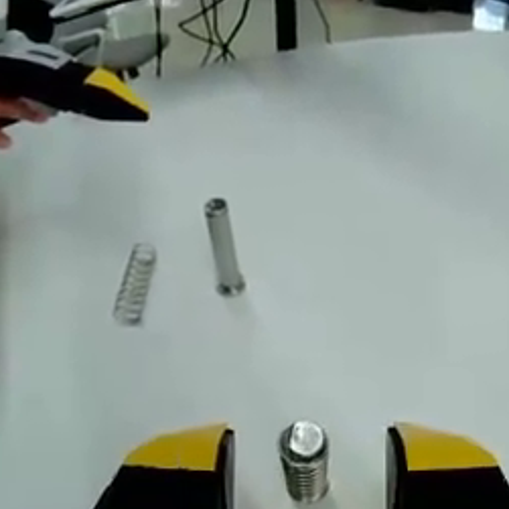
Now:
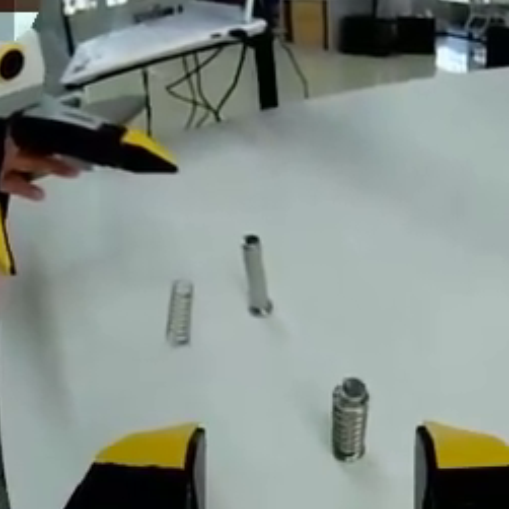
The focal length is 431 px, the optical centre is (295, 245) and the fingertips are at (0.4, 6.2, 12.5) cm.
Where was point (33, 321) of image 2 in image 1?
out of view
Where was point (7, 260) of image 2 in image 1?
out of view
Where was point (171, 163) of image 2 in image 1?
[142, 110]
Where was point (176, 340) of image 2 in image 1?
[126, 318]
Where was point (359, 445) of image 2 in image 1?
[319, 486]
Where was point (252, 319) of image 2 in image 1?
[219, 298]
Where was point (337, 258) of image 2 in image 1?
[332, 228]
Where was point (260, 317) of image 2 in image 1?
[228, 296]
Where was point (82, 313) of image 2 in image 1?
[33, 273]
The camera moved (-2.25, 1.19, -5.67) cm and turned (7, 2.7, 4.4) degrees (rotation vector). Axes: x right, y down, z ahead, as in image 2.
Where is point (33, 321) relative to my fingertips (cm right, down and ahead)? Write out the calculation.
In image 1: out of view, so can't triangulate
Depth by eye ≈ 29.2 cm
Right of the camera ≈ -20.7 cm
Down from the camera ≈ 6.1 cm
From the fingertips = (right, down, depth) − fingertips = (-20.7, 6.1, 29.2) − (0.4, 6.2, 12.5) = (-21.1, -0.1, 16.7) cm
Is that point where the fingertips would close? no
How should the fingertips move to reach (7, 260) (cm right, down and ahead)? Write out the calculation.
In image 1: out of view, so can't triangulate
Depth by eye ≈ 18.6 cm
Right of the camera ≈ -14.8 cm
Down from the camera ≈ 0.8 cm
From the fingertips = (right, down, depth) − fingertips = (-14.8, 0.8, 18.6) − (0.4, 6.2, 12.5) = (-15.2, -5.4, 6.1) cm
Is that point where the fingertips would close? no
